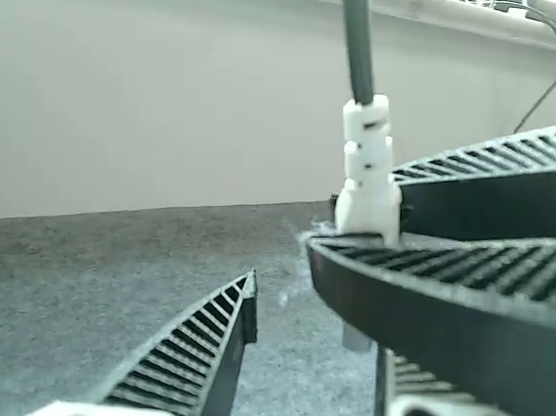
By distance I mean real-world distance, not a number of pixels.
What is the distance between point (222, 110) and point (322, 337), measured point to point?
The distance separating point (222, 110) and point (322, 337) is roughly 254 millimetres.
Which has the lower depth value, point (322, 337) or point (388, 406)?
In this photo, of point (322, 337) and point (388, 406), the one closer to the camera is point (388, 406).
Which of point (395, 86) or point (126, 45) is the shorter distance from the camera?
In the depth comparison of point (395, 86) and point (126, 45), the closer one is point (126, 45).
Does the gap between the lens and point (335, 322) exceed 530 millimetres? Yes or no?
No.
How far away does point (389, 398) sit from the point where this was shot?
Point (389, 398) sits 70 millimetres from the camera.
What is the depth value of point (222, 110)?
The distance between the lens and point (222, 110) is 467 millimetres.
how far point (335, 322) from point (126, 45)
Measured in 3D, the distance from point (335, 322) to point (126, 45) is 310 millimetres.
